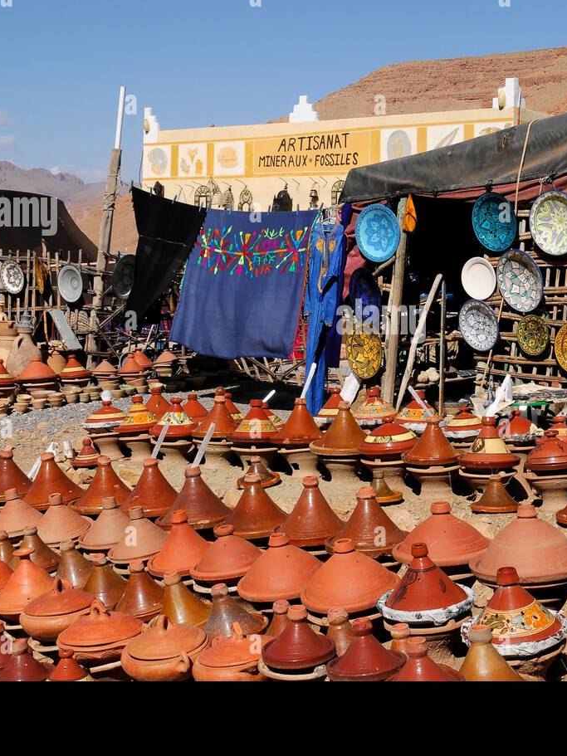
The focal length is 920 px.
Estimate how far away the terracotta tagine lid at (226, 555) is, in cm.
436.7
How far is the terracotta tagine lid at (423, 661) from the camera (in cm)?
285.7
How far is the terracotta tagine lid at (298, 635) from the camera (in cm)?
328.1
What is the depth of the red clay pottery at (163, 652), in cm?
361.9
